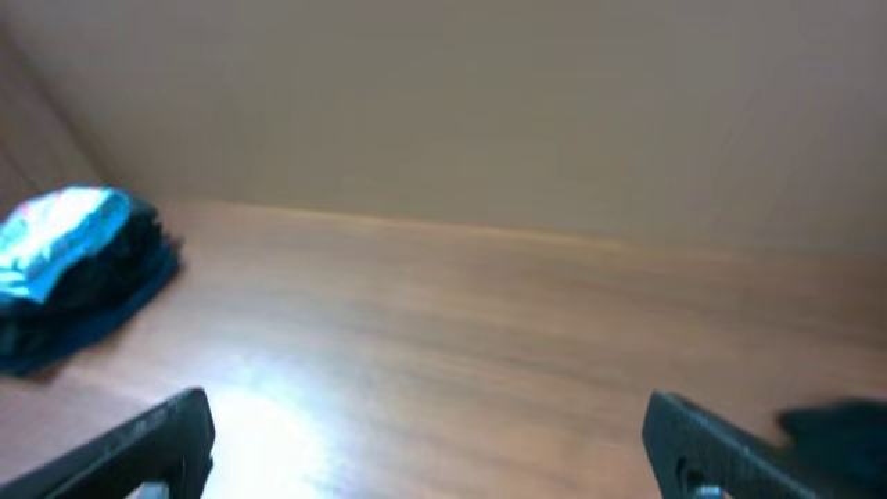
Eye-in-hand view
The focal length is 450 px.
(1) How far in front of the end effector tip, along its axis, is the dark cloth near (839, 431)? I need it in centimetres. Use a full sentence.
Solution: Ignoring sideways offset, the dark cloth near (839, 431) is ahead of the fingertips along the gripper's axis by 18 centimeters.
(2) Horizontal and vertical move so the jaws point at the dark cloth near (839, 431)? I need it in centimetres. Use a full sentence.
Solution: Getting the TCP in line with the dark cloth near (839, 431) takes 30 centimeters to the right and 19 centimeters down.
